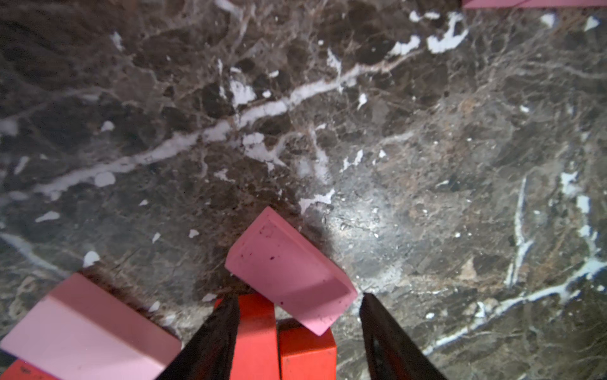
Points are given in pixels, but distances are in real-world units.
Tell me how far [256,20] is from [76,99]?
0.251 ft

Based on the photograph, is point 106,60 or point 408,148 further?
point 408,148

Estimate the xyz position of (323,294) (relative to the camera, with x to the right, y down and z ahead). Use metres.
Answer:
(0.012, 0.050, 0.103)

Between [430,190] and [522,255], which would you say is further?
[522,255]

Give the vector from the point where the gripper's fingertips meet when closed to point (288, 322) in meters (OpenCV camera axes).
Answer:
(-0.006, 0.023, 0.025)

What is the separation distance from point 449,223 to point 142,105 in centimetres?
16.5

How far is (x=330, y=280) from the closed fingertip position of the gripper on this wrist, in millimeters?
18

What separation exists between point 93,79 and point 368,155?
0.120 metres

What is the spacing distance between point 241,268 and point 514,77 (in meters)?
0.164

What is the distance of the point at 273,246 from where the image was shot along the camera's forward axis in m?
0.093

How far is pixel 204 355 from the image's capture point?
0.063 metres

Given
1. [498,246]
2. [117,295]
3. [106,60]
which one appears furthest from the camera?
[498,246]

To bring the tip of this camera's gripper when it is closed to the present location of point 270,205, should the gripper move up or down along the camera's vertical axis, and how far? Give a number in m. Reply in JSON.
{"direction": "up", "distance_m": 0.040}

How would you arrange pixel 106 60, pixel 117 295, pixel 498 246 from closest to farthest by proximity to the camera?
1. pixel 106 60
2. pixel 117 295
3. pixel 498 246

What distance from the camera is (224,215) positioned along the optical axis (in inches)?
4.01

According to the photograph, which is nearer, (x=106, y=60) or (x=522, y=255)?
(x=106, y=60)

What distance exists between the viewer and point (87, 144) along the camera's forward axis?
0.283 ft

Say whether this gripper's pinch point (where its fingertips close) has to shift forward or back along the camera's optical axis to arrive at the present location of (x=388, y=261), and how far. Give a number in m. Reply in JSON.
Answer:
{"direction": "forward", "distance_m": 0.028}

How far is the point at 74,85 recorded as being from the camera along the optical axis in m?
0.081

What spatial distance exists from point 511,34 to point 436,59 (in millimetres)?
42

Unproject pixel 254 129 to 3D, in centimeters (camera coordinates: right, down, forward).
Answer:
(-1.9, -2.3, 9.6)

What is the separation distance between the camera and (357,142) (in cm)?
10.5

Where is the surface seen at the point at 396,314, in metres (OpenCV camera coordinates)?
(0.062, 0.076, 0.133)

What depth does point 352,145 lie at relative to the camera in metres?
0.105

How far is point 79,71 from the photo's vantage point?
0.081 metres

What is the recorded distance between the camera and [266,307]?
10.6 centimetres

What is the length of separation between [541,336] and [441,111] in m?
0.187
